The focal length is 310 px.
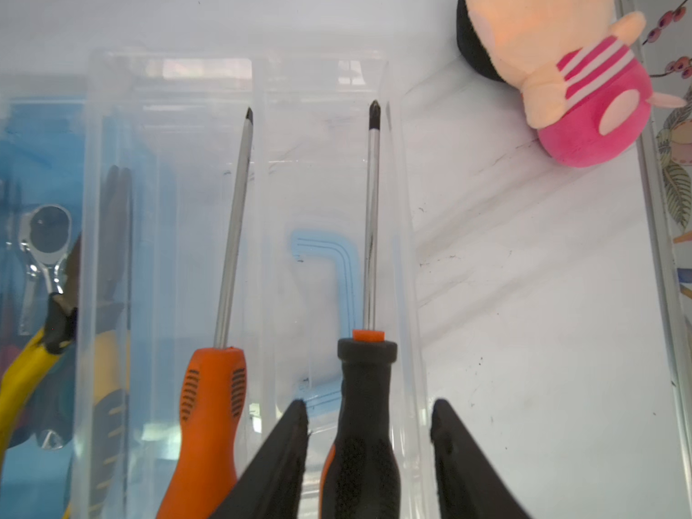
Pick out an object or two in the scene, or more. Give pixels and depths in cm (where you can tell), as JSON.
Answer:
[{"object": "black-handled screwdriver", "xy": [365, 375], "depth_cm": 11.9}, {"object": "clear lid", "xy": [311, 177]}]

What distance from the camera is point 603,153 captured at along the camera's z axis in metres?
0.221

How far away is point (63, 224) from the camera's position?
216 mm

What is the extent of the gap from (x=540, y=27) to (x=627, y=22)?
0.298 feet

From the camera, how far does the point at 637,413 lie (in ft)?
0.809

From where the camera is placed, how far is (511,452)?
24.1cm

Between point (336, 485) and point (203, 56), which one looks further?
point (203, 56)

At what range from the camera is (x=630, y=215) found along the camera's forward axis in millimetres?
263

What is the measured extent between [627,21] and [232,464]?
37.5 cm

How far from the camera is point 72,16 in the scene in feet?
0.874

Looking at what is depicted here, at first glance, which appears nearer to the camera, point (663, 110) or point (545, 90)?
point (545, 90)

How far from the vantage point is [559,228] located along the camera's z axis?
260 mm

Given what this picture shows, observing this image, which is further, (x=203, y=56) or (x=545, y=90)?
(x=203, y=56)

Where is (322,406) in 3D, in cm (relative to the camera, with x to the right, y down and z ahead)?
(-1.7, 10.5, 24.1)

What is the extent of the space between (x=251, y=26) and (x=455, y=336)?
1.011 feet

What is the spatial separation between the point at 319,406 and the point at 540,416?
180mm

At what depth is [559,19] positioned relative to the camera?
0.636ft

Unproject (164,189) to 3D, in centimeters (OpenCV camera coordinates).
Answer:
(-14.4, -5.3, 25.3)
